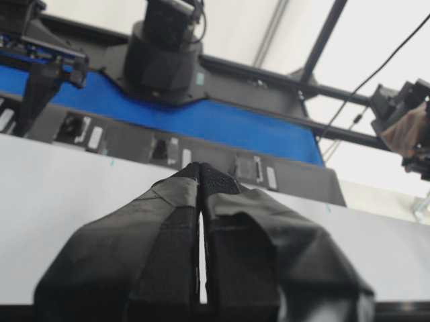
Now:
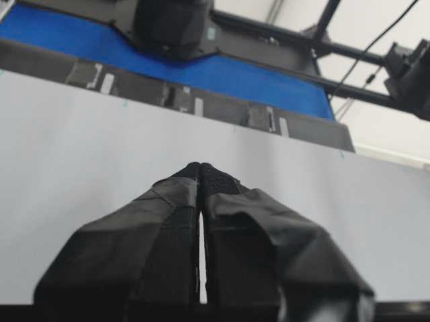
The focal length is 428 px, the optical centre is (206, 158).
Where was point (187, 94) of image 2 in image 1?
[175, 146]
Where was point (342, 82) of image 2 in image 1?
[330, 124]
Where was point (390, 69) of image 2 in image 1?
[376, 110]
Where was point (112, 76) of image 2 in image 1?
[100, 130]
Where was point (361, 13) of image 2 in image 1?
[347, 52]
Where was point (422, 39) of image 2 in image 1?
[407, 82]
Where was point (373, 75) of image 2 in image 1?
[360, 115]
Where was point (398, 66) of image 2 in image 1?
[384, 107]
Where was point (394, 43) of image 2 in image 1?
[379, 84]
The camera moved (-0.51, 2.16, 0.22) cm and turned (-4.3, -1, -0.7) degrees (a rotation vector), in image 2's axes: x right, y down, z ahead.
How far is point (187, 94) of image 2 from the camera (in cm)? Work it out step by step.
Same point in image 1: (175, 146)
Lens distortion: small
Corrected for the turn = (175, 146) rotated by (4.3, 1, 0.7) degrees = (183, 113)
Shift in y = 113 - 94 = 19 px
Pixels from centre = 113 - 158 = -45 px
Depth = (focal length * move down - pixels from centre * move ahead) / shift = (428 * 2.16 - (-45) * 0.22) / 19 = (924.48 - (-9.9)) / 19 = 934.38 / 19 = 49.2 cm
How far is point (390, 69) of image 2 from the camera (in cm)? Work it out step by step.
Same point in image 1: (376, 110)
Lens distortion: small
Corrected for the turn = (376, 110) rotated by (4.3, 1, 0.7) degrees = (387, 79)
Shift in y = 79 - 69 = 10 px
Pixels from centre = 79 - 158 = -79 px
Depth = (focal length * move down - pixels from centre * move ahead) / shift = (428 * 2.16 - (-79) * 0.22) / 10 = (924.48 - (-17.38)) / 10 = 941.86 / 10 = 94.2 cm
